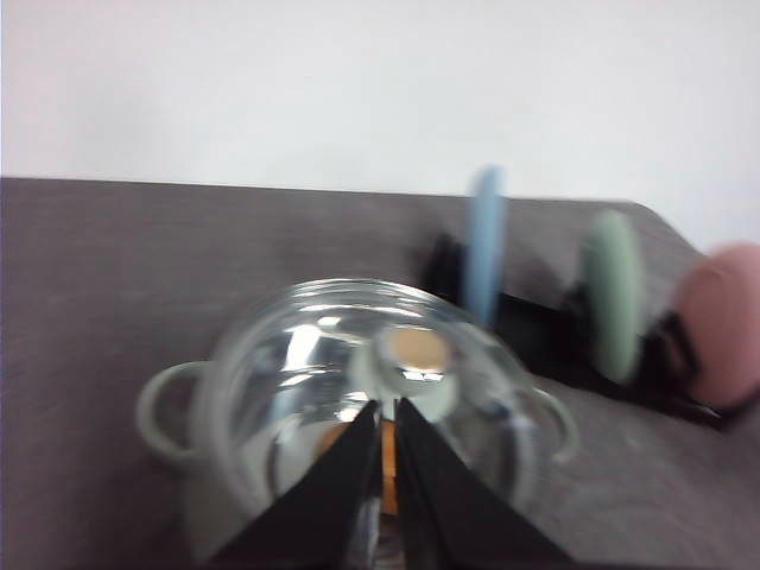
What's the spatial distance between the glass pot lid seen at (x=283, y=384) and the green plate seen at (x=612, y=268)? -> 349 mm
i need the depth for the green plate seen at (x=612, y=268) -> 556 mm
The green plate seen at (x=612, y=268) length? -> 200 mm
